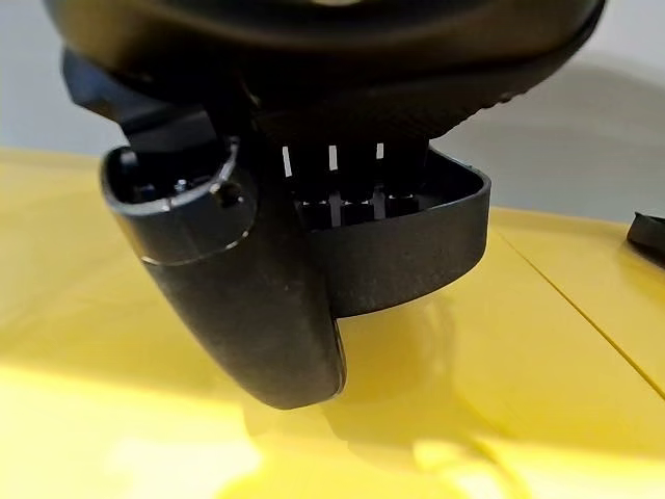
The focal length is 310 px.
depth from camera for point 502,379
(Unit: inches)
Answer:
Depth: 5.3in.
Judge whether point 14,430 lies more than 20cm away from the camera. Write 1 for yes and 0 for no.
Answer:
0
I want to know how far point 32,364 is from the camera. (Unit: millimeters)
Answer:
125mm from the camera.
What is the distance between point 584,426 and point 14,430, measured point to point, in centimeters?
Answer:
Around 19.9cm, point to point.
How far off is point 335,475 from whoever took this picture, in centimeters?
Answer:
That's 9.4cm.
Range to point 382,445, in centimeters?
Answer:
10.4cm, roughly.
